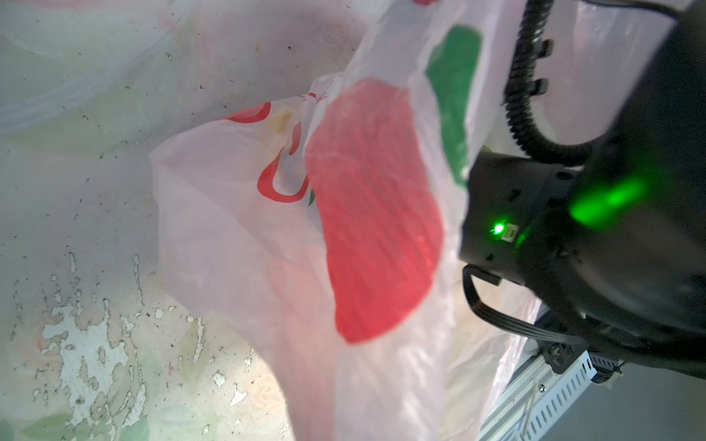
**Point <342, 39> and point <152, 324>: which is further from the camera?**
Point <342, 39>

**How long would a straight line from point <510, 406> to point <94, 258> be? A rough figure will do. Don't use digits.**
Forty-eight centimetres

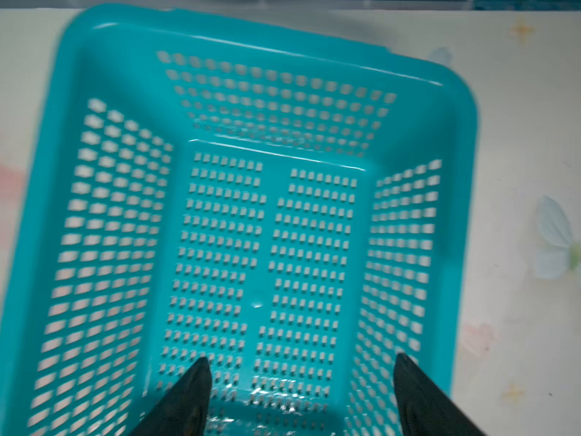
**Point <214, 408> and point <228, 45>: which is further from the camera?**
Point <214, 408>

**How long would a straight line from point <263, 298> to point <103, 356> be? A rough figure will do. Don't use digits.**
Thirteen centimetres

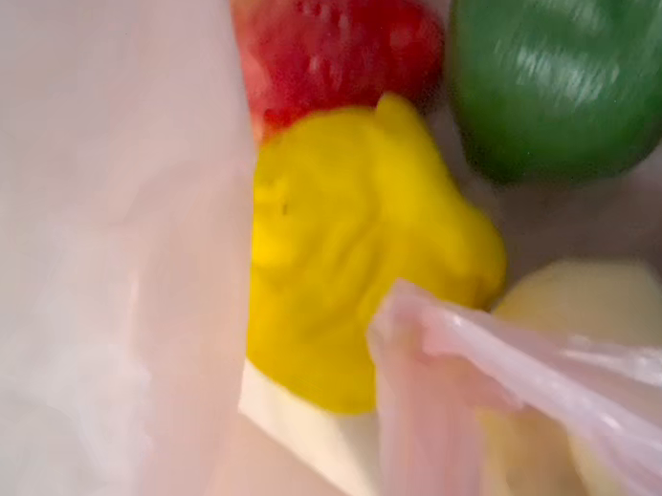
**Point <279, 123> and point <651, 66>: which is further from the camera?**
Point <279, 123>

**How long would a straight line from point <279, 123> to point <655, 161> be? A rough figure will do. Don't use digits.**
Nine centimetres

